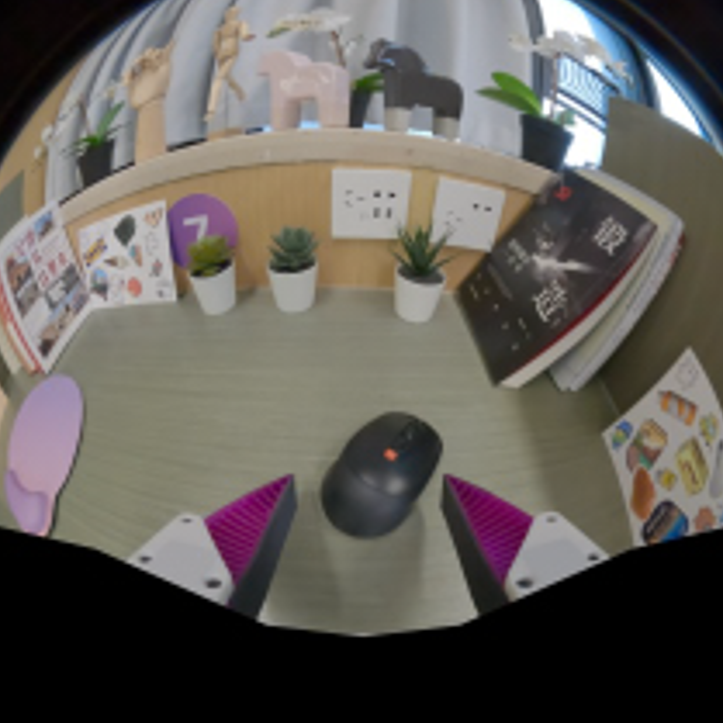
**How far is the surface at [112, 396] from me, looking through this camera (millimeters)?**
The depth is 250 mm.

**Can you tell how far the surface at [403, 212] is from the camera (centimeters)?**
The surface at [403, 212] sits about 32.1 cm away.

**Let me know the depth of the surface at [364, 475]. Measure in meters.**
Depth: 0.185 m.

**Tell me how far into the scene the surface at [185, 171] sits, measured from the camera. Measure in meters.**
Its depth is about 0.263 m.

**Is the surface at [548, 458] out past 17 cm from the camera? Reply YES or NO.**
YES

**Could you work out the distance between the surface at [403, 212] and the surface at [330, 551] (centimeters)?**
Somewhere around 34.4 cm.

